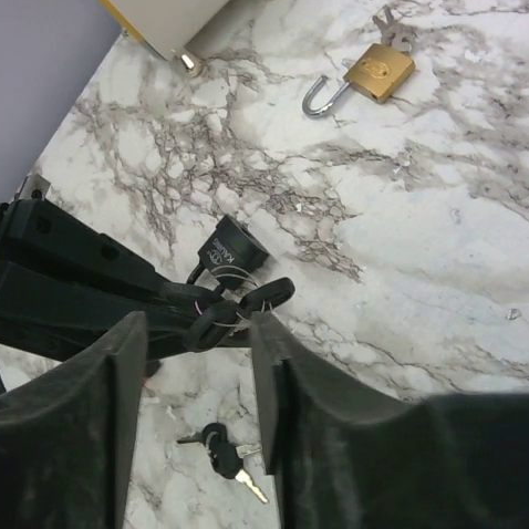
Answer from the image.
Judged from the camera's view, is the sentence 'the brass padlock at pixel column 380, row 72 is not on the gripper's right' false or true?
False.
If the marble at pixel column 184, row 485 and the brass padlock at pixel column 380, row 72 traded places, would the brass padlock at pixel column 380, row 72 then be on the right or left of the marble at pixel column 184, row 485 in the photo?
Left.
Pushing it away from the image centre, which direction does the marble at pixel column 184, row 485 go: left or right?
Left.
